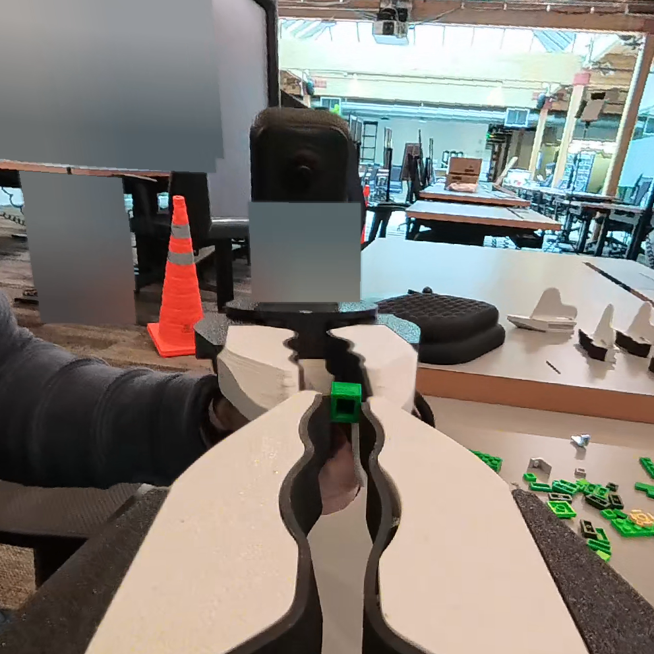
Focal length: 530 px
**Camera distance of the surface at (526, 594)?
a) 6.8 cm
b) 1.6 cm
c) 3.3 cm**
a

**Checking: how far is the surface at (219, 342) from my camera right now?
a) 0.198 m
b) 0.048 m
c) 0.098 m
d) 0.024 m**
a

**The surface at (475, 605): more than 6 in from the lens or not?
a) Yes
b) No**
b

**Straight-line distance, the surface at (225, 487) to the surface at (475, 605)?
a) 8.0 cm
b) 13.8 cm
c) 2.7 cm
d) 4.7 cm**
d

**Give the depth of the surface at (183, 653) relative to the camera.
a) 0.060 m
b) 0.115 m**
a

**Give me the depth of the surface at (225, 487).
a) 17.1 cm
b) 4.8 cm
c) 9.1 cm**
c

